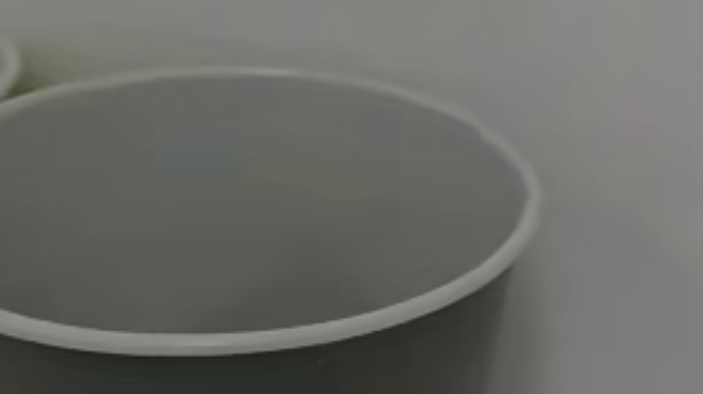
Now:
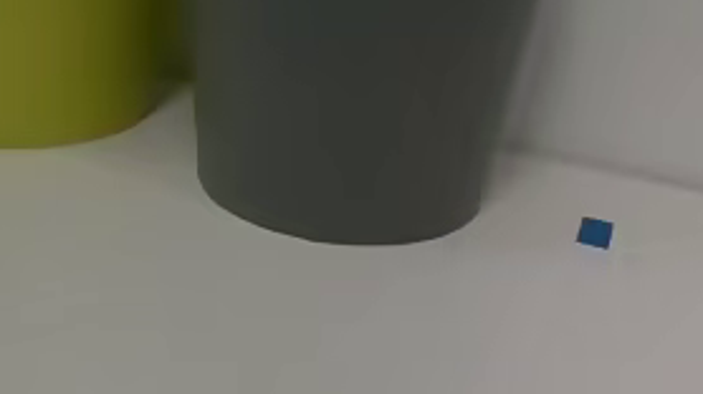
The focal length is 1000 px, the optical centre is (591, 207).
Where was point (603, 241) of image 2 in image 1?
out of view
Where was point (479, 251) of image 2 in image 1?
out of view
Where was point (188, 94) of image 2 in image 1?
out of view
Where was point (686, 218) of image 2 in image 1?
out of view
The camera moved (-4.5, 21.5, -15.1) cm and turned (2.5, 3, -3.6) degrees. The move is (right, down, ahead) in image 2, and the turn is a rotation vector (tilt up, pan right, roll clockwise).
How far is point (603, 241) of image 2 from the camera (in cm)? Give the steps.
Match in image 1: out of view, so can't triangulate
Depth ≈ 57.1 cm
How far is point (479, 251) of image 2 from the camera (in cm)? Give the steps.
Match in image 1: out of view, so can't triangulate
Depth ≈ 52.9 cm
